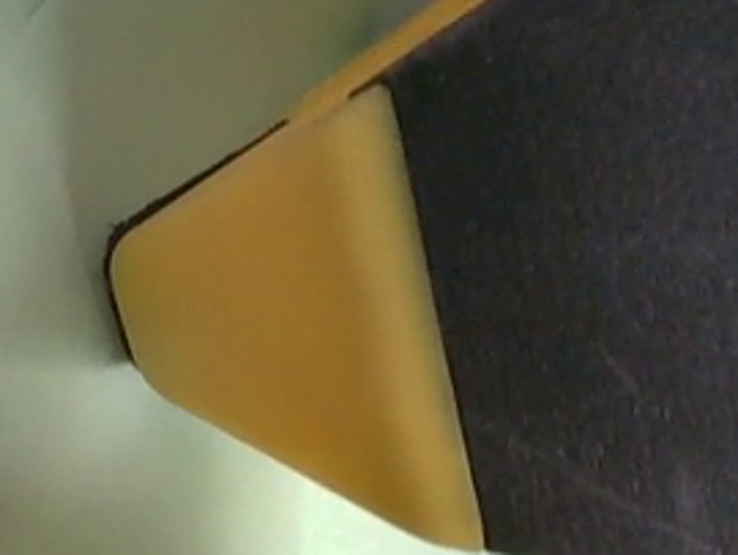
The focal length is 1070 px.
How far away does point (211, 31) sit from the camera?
113mm

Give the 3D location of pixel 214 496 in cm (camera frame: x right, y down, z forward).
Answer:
(-1.6, 2.3, 11.2)

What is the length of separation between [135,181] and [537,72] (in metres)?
0.050

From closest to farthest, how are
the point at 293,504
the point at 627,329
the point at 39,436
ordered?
the point at 627,329 → the point at 39,436 → the point at 293,504

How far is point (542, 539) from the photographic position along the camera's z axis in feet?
0.254

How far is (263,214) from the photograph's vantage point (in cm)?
8.0

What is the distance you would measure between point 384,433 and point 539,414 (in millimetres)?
12

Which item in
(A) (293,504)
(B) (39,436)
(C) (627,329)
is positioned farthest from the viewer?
(A) (293,504)

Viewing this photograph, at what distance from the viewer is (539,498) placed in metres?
0.077

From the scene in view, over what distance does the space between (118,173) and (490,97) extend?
4.7cm

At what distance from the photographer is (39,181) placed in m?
0.098

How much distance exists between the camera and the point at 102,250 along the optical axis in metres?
0.102

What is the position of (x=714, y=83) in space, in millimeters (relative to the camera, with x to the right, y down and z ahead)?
(21, -12, 66)

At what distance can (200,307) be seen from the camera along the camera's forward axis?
9.0 centimetres

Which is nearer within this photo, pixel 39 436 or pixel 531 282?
pixel 531 282

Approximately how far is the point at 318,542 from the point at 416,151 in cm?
6.5

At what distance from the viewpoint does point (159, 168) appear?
0.352ft

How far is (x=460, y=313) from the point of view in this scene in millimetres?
74

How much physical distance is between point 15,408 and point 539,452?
0.159 feet

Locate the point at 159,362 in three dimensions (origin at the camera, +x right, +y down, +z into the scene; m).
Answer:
(-0.019, 0.008, 0.097)

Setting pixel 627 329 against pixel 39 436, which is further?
pixel 39 436

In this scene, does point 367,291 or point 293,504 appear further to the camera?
point 293,504
